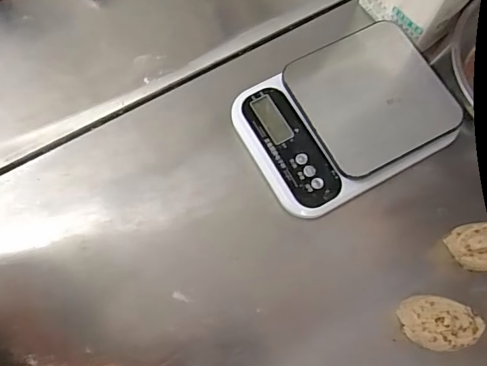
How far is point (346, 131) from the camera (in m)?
0.438
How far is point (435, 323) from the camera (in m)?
0.374
